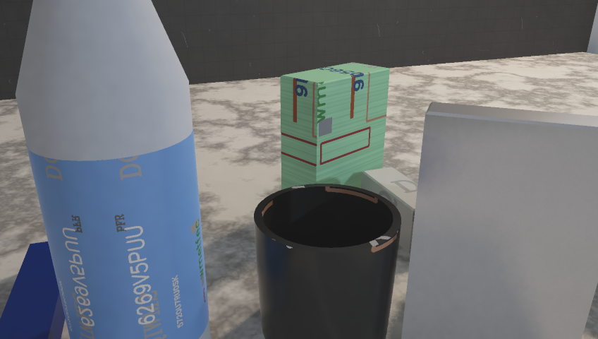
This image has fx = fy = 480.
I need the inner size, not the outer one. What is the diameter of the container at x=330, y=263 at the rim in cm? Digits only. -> 4.8
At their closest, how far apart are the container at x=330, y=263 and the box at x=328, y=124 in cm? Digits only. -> 5.3
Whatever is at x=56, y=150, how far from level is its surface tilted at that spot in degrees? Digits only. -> 90
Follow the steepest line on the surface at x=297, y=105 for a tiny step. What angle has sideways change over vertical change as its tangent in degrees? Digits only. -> 0
